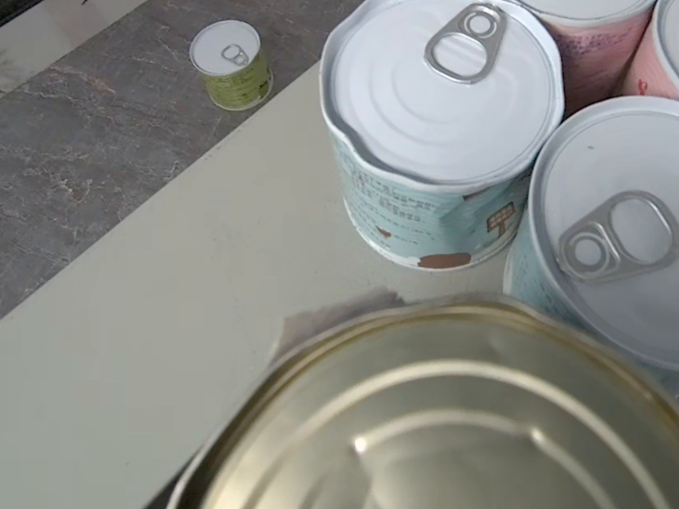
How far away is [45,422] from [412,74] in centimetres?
15.0

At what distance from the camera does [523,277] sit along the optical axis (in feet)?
0.49

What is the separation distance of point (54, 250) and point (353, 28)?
54.7 cm

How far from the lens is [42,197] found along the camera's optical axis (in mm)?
665

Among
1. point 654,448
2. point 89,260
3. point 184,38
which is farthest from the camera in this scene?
point 184,38

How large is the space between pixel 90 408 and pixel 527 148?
0.15m

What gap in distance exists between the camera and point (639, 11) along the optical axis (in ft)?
0.53

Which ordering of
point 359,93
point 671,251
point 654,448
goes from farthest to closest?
point 359,93, point 671,251, point 654,448

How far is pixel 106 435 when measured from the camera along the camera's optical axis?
200 mm

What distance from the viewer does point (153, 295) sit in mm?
214

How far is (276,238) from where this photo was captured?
0.707ft

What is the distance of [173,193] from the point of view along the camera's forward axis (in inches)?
8.96

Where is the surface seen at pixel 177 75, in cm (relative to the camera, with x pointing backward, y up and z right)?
(-70.3, 20.8, -19.0)

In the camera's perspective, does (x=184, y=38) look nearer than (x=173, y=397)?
No

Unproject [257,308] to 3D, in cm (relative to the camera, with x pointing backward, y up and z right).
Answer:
(-20.7, -1.6, -2.5)

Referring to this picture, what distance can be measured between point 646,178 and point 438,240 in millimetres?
66

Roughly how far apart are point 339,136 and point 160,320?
9.4 cm

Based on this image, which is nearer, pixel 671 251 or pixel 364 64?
pixel 671 251

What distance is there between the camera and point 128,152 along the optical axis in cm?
67.0

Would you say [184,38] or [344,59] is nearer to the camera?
[344,59]

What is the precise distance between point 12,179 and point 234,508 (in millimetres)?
689

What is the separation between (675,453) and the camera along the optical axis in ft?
0.24

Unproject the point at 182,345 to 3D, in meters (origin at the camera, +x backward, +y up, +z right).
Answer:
(-0.206, -0.026, -0.049)
